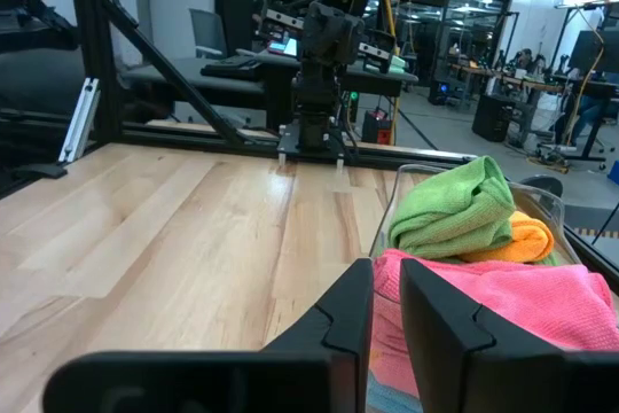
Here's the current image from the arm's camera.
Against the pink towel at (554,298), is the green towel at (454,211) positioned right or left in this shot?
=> left
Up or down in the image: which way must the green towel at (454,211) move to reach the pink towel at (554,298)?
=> down
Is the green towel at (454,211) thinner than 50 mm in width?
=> no
